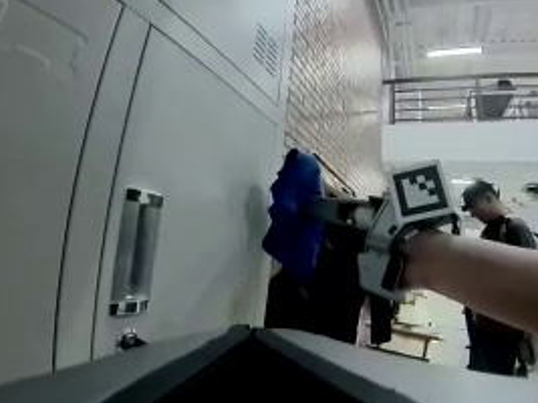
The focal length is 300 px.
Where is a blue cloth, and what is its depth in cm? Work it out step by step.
Pixel: (293, 238)
Edges: (287, 270), (307, 153)
Span in pixels = sqrt((307 - 287)**2 + (270 - 153)**2) = 119 px
Real span ~ 16.3 cm
Distance = focal length * real span / span in pixels = 300 * 16.3 / 119 = 41.1 cm
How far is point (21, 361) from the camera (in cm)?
15.5
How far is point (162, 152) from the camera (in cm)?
26.9
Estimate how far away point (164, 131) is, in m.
0.270
